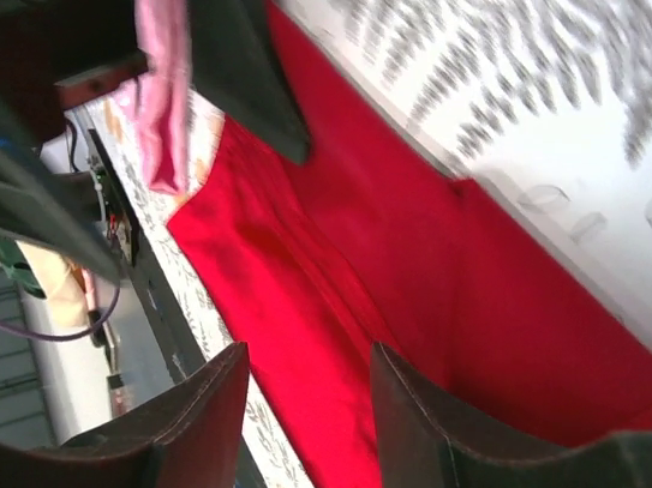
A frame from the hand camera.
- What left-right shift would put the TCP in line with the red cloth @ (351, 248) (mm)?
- 16 millimetres to the right
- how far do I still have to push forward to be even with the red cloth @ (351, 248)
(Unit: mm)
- ~52 millimetres
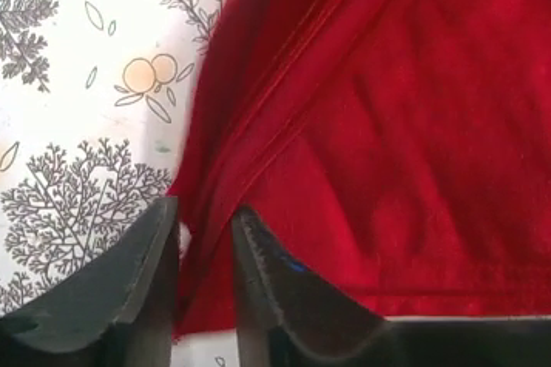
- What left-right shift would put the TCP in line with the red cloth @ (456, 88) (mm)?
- 79 millimetres to the right
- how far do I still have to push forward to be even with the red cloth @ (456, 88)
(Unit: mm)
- ~52 millimetres
